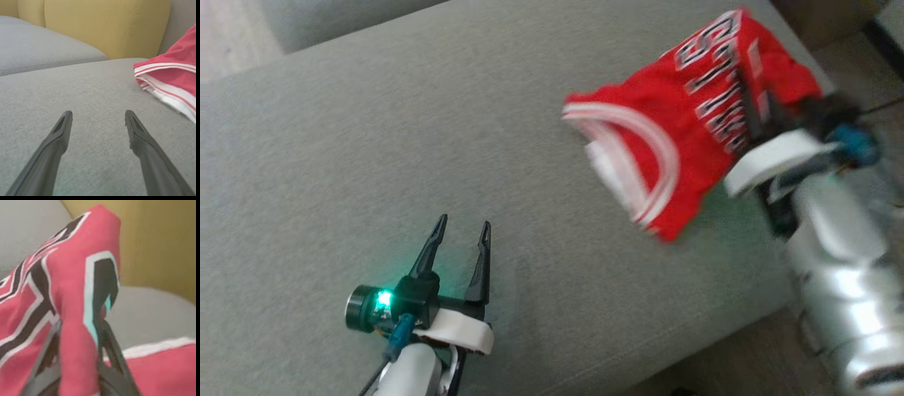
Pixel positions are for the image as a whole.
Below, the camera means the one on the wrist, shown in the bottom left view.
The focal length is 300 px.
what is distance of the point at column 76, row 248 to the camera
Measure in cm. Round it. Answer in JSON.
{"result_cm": 10}
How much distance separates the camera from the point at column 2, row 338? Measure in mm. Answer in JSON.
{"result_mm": 120}
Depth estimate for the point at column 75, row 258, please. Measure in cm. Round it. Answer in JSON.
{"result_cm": 10}
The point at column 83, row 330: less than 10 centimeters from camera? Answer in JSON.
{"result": true}
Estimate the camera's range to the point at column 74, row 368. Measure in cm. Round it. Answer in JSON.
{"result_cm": 7}
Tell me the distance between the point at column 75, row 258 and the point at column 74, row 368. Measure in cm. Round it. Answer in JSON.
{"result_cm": 4}
